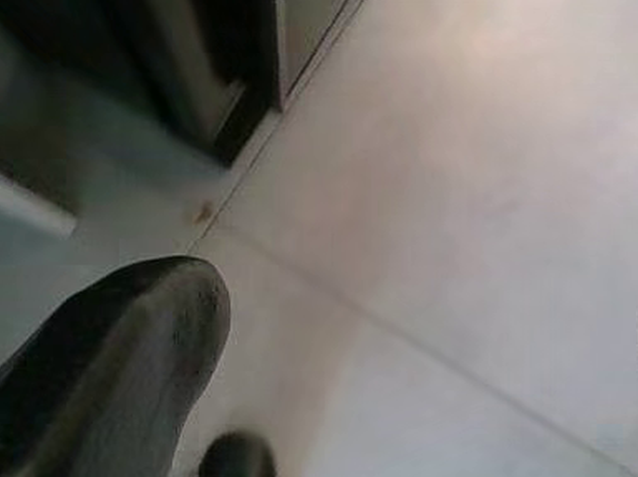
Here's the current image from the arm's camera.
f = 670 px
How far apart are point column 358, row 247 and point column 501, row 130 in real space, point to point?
That's roughly 7.5 in.

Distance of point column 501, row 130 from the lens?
The depth is 26.4 in.

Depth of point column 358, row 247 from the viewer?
Its depth is about 25.6 in.

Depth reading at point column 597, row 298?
25.5 in, roughly.

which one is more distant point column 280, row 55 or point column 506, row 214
That would be point column 506, row 214.

